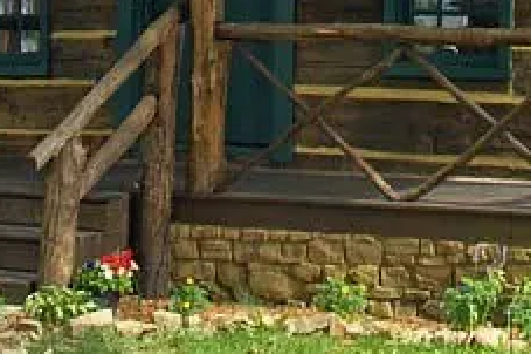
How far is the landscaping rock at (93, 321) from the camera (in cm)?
1018.0
